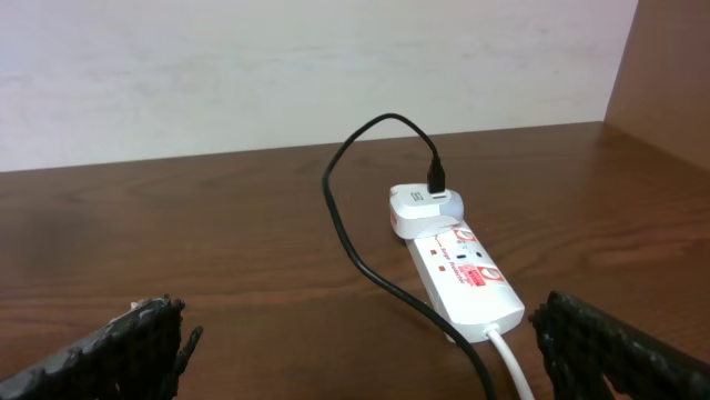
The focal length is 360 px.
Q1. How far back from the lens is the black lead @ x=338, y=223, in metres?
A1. Somewhere near 0.413 m.

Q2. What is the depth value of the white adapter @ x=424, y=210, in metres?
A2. Close to 0.339 m.

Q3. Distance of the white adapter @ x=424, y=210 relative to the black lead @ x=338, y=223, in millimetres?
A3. About 112 mm, straight-line.

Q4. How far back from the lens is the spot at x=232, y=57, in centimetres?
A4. Looks like 53.8 cm.

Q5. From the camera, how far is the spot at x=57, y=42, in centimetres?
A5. 49.7 cm from the camera.

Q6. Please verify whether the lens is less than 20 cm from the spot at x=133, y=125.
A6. No

